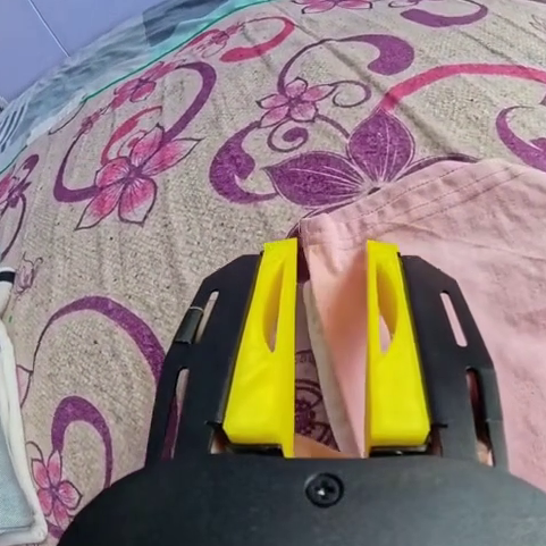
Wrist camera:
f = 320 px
<question>I want to know how far the spot at pixel column 201, row 251 is from the camera.</question>
<answer>9.8 inches</answer>
<question>Give the depth of the spot at pixel column 343, row 17 relative to the camera.</question>
<answer>13.8 inches</answer>
<question>Can you tell me whether the spot at pixel column 207, row 199 or the spot at pixel column 529, row 203 is closer to the camera?</question>
<answer>The spot at pixel column 529, row 203</answer>
<question>Work out how far the spot at pixel column 450, row 375 is from the camera's viewpoint.</question>
<answer>2.7 inches</answer>
<question>Find the distance between the spot at pixel column 485, row 42 and the camera.</question>
<answer>9.7 inches</answer>
<question>Give me the range from the camera to the spot at pixel column 59, row 358.</question>
<answer>10.3 inches</answer>
<question>Please give distance of the spot at pixel column 450, row 375 from the spot at pixel column 529, row 203.</question>
<answer>6.6 inches</answer>
